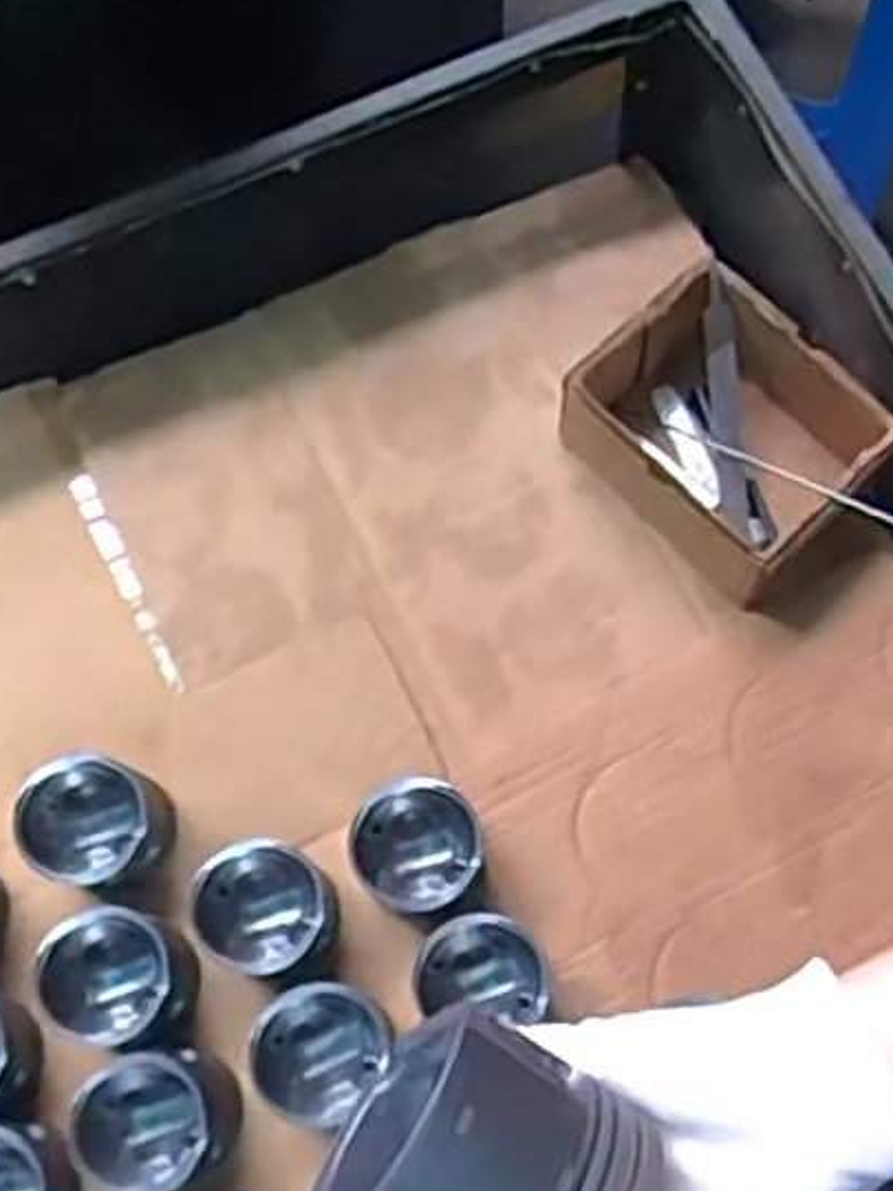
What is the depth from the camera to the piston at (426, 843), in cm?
88.7
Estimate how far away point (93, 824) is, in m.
0.86
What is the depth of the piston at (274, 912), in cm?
88.0
